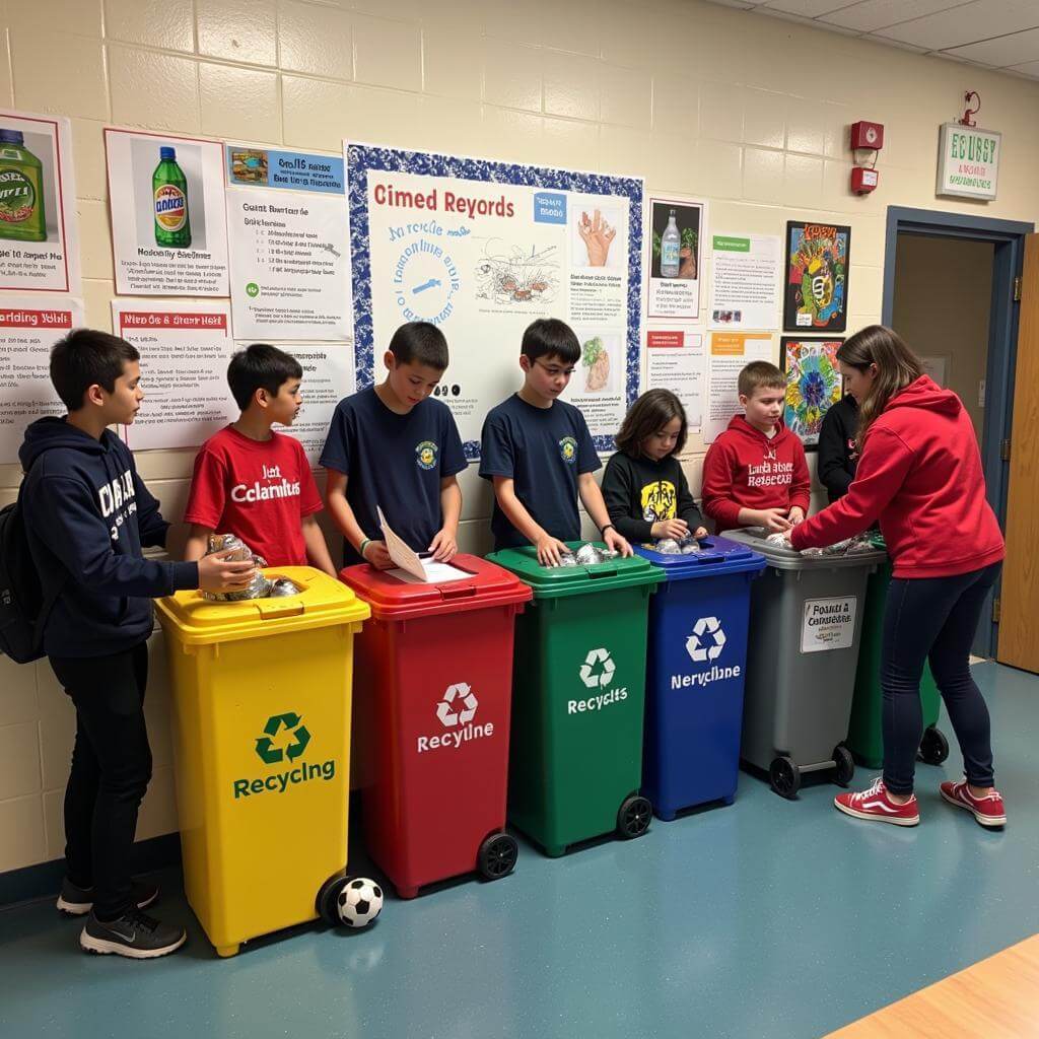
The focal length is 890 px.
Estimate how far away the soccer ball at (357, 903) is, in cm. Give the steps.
Edge pixels: (359, 877), (359, 930)
True span: about 14.4 cm
Span in the image = 930 - 877 = 53 px
Depth = focal length * true span / span in the image = 890 * 14.4 / 53 = 241.8 cm
